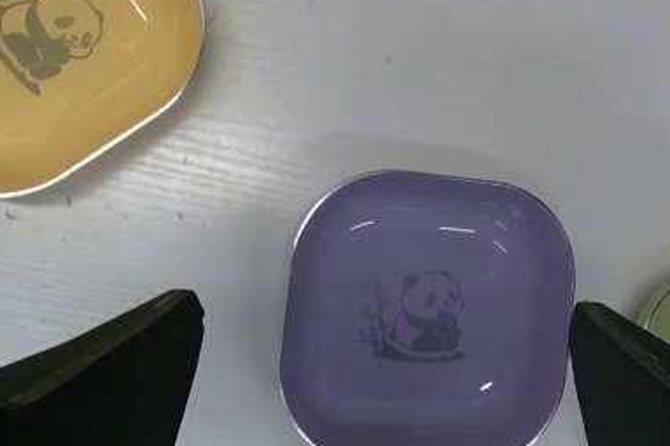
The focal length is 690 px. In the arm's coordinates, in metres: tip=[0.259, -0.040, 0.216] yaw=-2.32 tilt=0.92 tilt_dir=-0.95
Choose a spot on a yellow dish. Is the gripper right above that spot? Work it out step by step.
Yellow dish: pixel (27, 13)
Going straight down, the gripper lands at: (298, 269)
Gap right in the picture ≈ -0.125 m
Gap up in the picture ≈ 0.118 m
Picture right, in the arm's axes = (cos(yaw), sin(yaw)) = (cos(-2.32), sin(-2.32)) = (-0.681, -0.732)
Picture up, in the arm's axes = (-sin(yaw), cos(yaw)) = (0.732, -0.681)
Move = gap right * picture right + gap up * picture up = -0.125 * (-0.681, -0.732) + 0.118 * (0.732, -0.681) = (0.172, 0.011) m
Target = tip + move = (0.259, -0.040) + (0.172, 0.011) = (0.431, -0.029) m
Distance to move = sqrt(0.172^2 + 0.011^2) = 0.172 m
Lined up (within 0.02 m)? 0.172 >= 0.02, so no
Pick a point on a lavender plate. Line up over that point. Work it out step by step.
Lavender plate: pixel (427, 348)
Going straight down, the gripper lands at: (298, 269)
Gap right in the picture ≈ 0.068 m
Gap up in the picture ≈ -0.043 m
Picture right, in the arm's axes = (cos(yaw), sin(yaw)) = (cos(-2.32), sin(-2.32)) = (-0.681, -0.732)
Picture up, in the arm's axes = (-sin(yaw), cos(yaw)) = (0.732, -0.681)
Move = gap right * picture right + gap up * picture up = 0.068 * (-0.681, -0.732) + (-0.043) * (0.732, -0.681) = (-0.078, -0.020) m
Target = tip + move = (0.259, -0.040) + (-0.078, -0.020) = (0.181, -0.060) m
Distance to move = sqrt((-0.078)^2 + (-0.020)^2) = 0.081 m
Already lined up (within 0.02 m)? 0.081 >= 0.02, so no
